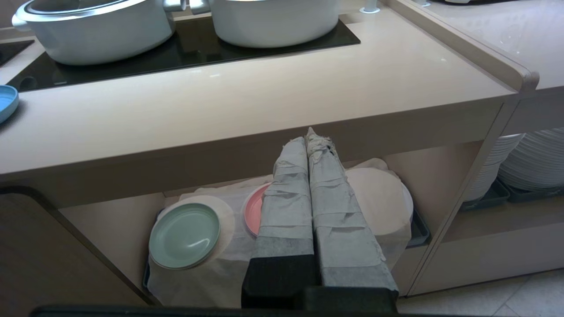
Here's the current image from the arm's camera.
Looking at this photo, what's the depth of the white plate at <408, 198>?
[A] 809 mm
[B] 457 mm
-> A
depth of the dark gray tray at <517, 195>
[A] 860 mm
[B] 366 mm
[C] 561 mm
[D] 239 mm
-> A
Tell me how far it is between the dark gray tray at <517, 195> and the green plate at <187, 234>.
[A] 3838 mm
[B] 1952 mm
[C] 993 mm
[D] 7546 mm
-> C
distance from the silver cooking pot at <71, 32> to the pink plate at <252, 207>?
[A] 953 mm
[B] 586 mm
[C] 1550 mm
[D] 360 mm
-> B
